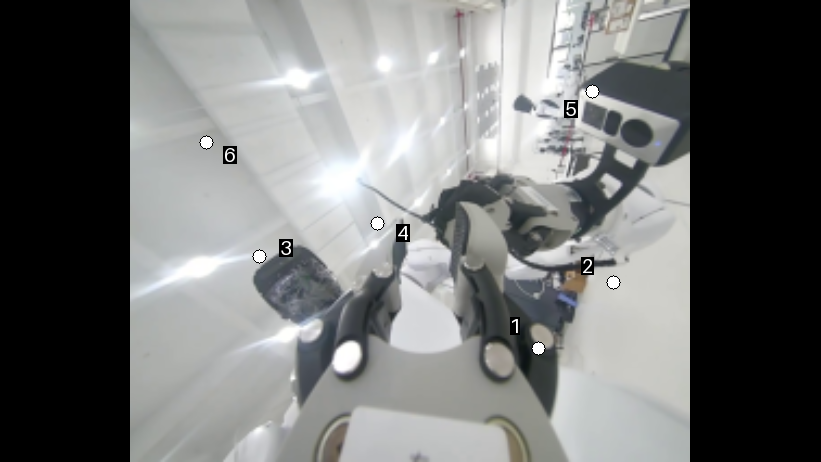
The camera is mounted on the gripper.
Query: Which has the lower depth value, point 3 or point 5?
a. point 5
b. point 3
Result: a
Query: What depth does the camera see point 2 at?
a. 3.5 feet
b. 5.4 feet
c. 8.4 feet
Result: c
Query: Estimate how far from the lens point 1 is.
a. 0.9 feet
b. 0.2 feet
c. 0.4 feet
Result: b
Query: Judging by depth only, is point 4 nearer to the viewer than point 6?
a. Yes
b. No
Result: b
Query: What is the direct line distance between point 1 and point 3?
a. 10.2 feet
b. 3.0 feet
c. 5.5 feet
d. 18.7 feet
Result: d
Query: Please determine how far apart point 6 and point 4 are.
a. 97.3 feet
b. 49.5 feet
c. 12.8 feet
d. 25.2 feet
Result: c
